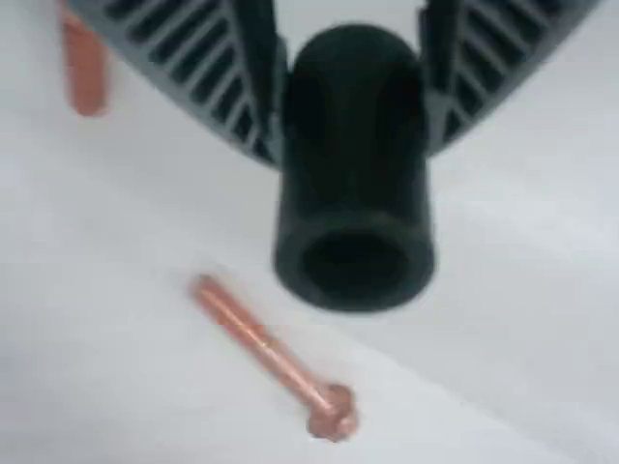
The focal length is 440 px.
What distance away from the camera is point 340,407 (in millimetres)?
201

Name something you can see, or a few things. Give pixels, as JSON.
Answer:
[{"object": "black sleeve", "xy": [355, 223]}]
